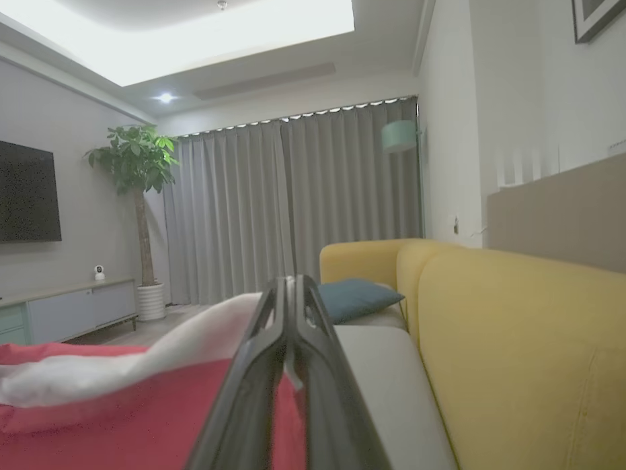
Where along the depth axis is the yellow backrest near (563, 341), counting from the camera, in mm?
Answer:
about 364 mm
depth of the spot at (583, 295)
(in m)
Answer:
about 0.422 m
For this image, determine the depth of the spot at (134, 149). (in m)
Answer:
about 3.053 m
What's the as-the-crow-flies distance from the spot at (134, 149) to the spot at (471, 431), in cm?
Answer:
about 337.0 cm
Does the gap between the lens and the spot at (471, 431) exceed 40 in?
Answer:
no
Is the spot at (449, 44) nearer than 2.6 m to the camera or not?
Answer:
yes
